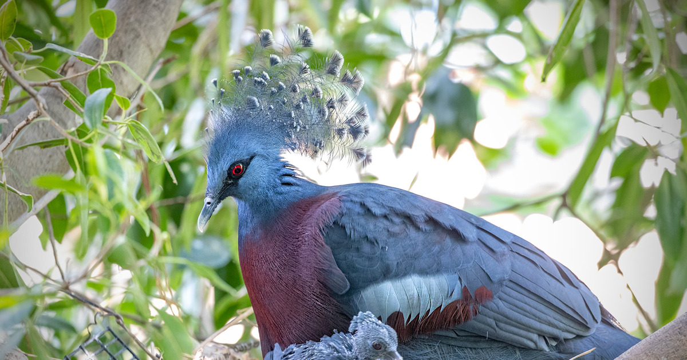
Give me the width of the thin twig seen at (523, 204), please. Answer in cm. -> 0.7cm
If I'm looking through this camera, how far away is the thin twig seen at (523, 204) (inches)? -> 39.8in
